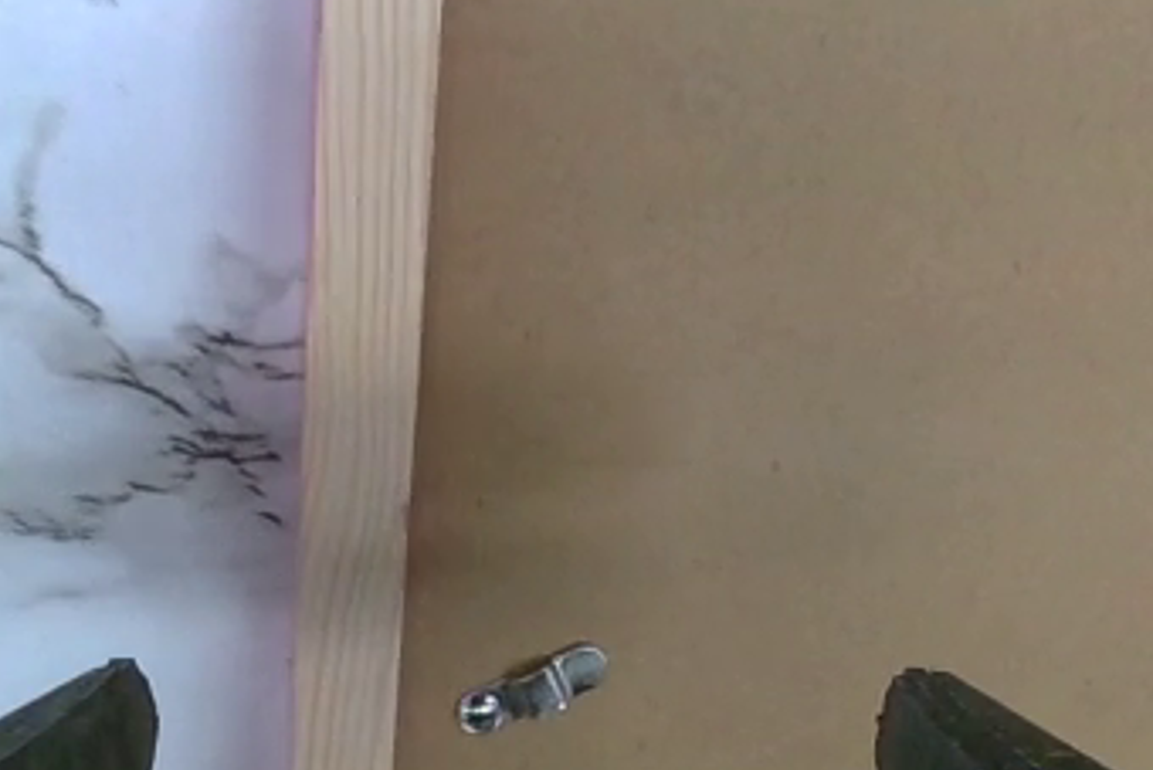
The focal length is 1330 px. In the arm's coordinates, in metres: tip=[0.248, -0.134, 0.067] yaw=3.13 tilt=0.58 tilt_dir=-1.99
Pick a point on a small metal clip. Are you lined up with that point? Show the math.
Small metal clip: pixel (530, 693)
Where the gripper would land: (453, 557)
Error right in the image ≈ 0.010 m
Error up in the image ≈ -0.023 m
Image right, in the arm's axes = (cos(yaw), sin(yaw)) = (cos(3.13), sin(3.13)) = (-1.000, 0.012)
Image up, in the arm's axes = (-sin(yaw), cos(yaw)) = (-0.012, -1.000)
Move = error right × image right + error up × image up = 0.010 × (-1.000, 0.012) + (-0.023) × (-0.012, -1.000) = (-0.010, 0.023) m
Goal = tip + move = (0.248, -0.134) + (-0.010, 0.023) = (0.238, -0.111) m
Length of the move = √((-0.010)² + 0.023²) = 0.025 m
Lined up (within 0.02 m)? 0.025 ≥ 0.02, so no
